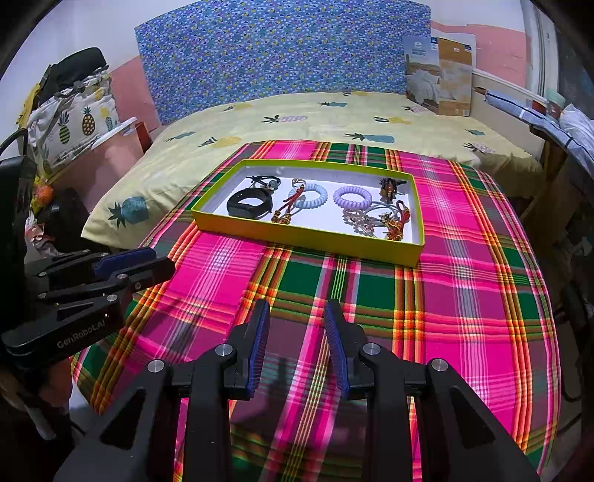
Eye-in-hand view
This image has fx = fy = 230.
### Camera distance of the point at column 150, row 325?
About 19.8 centimeters.

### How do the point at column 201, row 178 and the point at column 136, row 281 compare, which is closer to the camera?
The point at column 136, row 281.

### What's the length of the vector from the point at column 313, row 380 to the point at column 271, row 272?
About 11.8 centimeters.

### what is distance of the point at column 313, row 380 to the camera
About 15.8 centimeters.

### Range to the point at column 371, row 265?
About 23.0 centimeters.

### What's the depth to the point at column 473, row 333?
About 15.9 centimeters.

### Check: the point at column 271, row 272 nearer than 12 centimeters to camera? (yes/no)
No.

